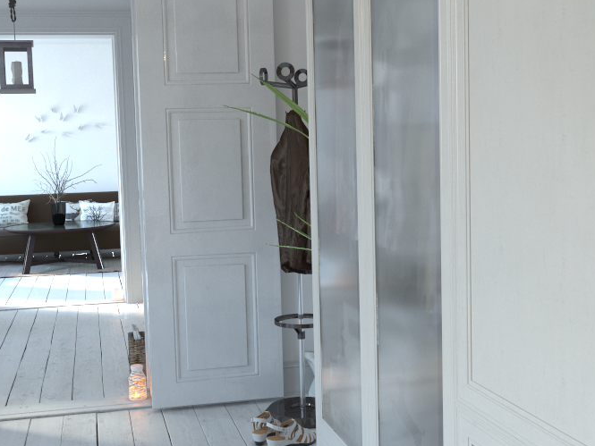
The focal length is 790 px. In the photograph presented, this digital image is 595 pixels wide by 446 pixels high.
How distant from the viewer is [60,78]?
1036cm

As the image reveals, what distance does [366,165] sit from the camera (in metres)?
1.91

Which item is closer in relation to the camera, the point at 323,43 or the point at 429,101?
the point at 429,101

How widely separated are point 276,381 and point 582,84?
123 inches

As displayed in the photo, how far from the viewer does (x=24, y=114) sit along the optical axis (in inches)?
405

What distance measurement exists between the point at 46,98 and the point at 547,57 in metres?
9.98

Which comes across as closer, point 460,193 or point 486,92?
point 486,92

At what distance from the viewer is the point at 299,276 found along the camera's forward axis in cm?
375

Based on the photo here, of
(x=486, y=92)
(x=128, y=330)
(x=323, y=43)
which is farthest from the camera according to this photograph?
(x=128, y=330)

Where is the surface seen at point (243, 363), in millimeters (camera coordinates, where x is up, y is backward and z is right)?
(-705, -3976, -270)

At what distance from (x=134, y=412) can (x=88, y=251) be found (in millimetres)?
7056

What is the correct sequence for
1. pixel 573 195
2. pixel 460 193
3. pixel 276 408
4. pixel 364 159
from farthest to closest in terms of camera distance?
pixel 276 408
pixel 364 159
pixel 460 193
pixel 573 195

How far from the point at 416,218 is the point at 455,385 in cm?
225

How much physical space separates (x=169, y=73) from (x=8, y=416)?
6.08ft

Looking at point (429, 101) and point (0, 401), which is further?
point (0, 401)

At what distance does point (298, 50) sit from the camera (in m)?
4.01

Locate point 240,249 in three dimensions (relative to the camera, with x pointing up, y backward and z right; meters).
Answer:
(-0.13, -3.93, -0.28)

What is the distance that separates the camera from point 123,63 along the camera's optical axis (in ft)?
21.9

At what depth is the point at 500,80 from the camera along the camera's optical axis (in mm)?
1297

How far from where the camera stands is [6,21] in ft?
21.0

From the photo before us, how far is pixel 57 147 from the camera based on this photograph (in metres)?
10.4

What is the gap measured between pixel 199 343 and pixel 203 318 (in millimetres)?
126

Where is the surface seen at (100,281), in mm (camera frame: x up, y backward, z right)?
(-606, -8155, -2049)
